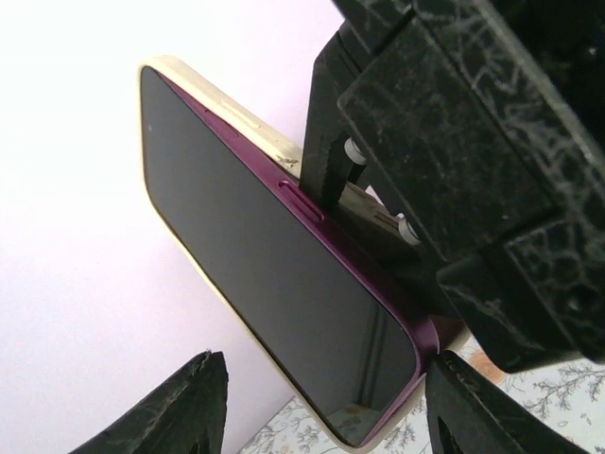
**Question:** The phone located at (274, 265) and the spot at (47, 358): distance?
**Answer:** Close to 37 cm.

**Question:** I want to know how far the spot at (444, 45) is from the spot at (518, 30).
**Answer:** About 2 cm, straight-line.

**Question:** Checking: how far is the spot at (88, 298) from the spot at (123, 155)?
**Answer:** That's roughly 14 cm.

